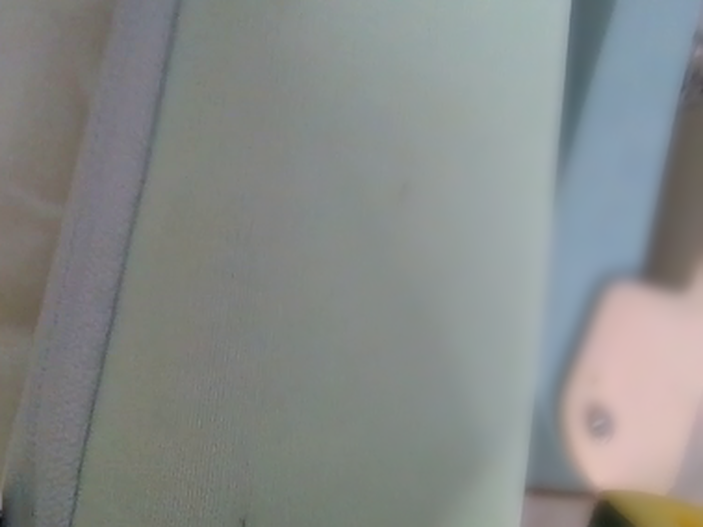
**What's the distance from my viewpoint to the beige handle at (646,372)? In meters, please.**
0.154 metres

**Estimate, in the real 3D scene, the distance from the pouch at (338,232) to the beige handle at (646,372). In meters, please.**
0.093 metres

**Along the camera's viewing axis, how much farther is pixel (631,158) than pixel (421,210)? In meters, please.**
0.068 metres

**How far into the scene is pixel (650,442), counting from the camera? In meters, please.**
0.151 metres

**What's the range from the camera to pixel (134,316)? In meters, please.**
0.077 metres

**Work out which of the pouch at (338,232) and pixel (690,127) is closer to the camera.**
the pouch at (338,232)

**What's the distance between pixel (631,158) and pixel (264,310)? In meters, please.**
0.114 metres

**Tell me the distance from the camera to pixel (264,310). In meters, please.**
0.083 metres

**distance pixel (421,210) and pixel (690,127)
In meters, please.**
0.139 metres

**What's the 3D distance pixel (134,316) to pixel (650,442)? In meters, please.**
0.115 metres

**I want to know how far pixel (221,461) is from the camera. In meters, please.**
0.080 metres

